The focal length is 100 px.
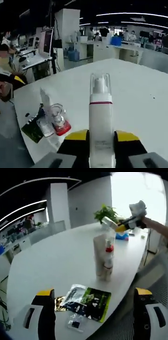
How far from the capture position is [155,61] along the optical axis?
92.8 centimetres

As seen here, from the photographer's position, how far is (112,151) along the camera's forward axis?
9.0 centimetres

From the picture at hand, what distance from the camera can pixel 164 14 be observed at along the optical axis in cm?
234.9

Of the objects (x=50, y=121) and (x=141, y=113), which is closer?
(x=50, y=121)

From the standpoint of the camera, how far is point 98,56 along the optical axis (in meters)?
3.15

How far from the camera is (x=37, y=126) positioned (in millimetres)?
333

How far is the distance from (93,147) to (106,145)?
14mm

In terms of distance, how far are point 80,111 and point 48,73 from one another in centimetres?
200.1

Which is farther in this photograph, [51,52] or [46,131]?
[51,52]

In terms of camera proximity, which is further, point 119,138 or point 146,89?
point 146,89

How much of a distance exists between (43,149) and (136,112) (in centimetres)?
38.6

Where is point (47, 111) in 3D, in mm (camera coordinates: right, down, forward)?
(-85, 62, 212)

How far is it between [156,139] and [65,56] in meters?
4.36

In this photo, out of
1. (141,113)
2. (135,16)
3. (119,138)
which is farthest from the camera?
(135,16)

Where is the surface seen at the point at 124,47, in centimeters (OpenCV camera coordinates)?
(108.0, -103.4, 244.9)

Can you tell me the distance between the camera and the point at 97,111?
0.345ft

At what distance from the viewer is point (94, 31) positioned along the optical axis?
5.13 m

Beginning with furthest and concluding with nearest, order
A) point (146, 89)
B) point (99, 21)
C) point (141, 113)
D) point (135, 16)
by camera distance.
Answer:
point (99, 21) → point (135, 16) → point (146, 89) → point (141, 113)

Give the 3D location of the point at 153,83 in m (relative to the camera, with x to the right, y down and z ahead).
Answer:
(0.489, -0.010, 0.579)

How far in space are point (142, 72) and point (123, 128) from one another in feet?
2.15

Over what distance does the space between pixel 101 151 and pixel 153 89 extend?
58.3 cm

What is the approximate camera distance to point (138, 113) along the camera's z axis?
35.5 centimetres

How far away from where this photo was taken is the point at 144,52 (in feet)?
3.51
